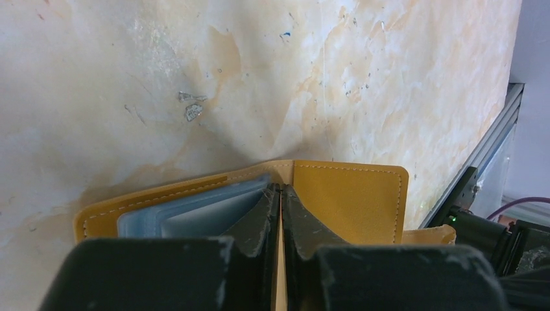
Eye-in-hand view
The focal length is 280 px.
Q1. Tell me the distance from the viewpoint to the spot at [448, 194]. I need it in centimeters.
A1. Around 37.1 cm

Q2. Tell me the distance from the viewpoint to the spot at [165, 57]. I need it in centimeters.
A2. Around 10.1 cm

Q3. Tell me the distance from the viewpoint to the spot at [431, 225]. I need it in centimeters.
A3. Around 34.9 cm

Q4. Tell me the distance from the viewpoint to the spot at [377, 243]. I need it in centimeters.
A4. Around 15.0 cm

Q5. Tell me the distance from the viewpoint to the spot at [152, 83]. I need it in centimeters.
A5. Around 10.1 cm

